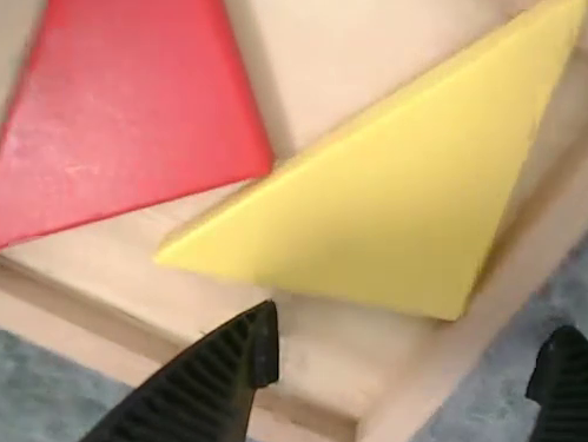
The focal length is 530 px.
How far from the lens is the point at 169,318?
0.132 m

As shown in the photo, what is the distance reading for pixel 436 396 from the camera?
0.420 feet

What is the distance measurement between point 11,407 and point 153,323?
50 mm

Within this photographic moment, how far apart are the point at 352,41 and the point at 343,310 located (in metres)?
0.061

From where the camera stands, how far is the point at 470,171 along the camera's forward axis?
0.106 m

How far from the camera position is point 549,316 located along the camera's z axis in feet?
0.412

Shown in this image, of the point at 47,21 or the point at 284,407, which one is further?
the point at 284,407

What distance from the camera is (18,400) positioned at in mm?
145

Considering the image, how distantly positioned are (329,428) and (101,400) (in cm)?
6.0

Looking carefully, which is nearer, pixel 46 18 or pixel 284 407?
pixel 46 18

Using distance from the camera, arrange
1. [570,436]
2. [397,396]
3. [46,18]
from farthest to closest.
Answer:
[397,396] → [46,18] → [570,436]

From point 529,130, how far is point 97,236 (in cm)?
9.6

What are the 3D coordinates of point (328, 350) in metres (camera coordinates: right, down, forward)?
(0.009, 0.033, 0.133)

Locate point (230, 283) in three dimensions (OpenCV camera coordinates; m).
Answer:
(-0.015, 0.015, 0.128)

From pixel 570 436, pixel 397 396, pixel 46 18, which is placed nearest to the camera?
pixel 570 436

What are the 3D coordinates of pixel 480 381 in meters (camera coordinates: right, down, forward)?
(0.048, 0.041, 0.134)

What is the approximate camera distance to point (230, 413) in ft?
0.306

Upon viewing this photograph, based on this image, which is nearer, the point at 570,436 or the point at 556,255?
the point at 570,436

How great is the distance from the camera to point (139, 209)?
4.68 inches

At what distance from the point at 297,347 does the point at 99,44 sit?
3.17 inches

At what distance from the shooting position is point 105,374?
134 mm

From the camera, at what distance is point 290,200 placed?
0.367ft

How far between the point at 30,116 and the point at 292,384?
0.087m
